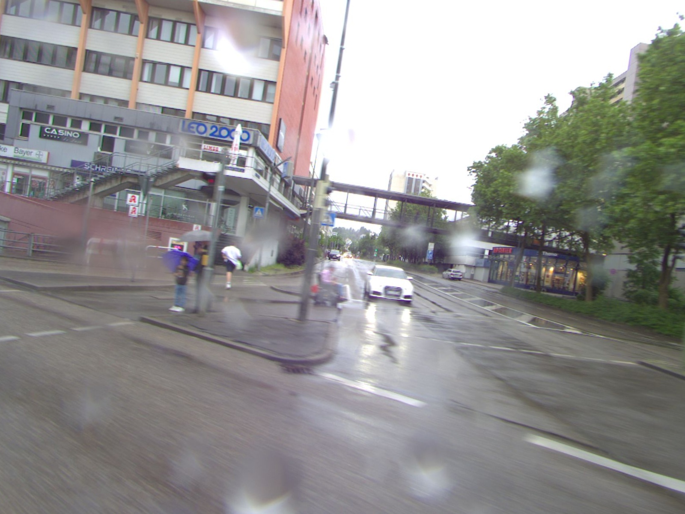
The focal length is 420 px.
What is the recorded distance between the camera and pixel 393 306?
1677 centimetres

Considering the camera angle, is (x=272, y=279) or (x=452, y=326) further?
(x=272, y=279)

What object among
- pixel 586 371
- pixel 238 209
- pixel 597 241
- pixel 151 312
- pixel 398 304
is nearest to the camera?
pixel 586 371

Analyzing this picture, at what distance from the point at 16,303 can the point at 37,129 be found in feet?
100

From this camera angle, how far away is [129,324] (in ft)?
26.1

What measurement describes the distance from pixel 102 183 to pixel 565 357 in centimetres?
2716

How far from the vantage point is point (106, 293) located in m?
11.7

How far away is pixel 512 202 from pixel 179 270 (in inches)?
1211

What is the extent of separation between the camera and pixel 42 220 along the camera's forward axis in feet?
73.5

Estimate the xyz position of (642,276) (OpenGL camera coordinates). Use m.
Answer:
(25.52, -1.60, -34.41)

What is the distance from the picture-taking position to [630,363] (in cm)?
931

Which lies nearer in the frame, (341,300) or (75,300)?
(75,300)

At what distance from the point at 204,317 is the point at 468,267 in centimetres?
6850

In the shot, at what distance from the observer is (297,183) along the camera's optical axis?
4936cm

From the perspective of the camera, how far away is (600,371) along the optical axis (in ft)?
26.3

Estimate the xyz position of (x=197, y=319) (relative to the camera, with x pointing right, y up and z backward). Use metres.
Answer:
(-2.87, -1.21, -8.60)

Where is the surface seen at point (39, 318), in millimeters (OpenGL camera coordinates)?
(-5191, -1030, -7582)

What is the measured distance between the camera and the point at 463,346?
929 centimetres

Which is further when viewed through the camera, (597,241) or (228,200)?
(597,241)

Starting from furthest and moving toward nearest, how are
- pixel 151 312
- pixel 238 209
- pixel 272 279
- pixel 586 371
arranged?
pixel 238 209, pixel 272 279, pixel 151 312, pixel 586 371

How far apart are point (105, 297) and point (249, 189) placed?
19.8 m

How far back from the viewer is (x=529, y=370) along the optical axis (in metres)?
7.55

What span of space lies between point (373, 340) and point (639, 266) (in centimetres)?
3552
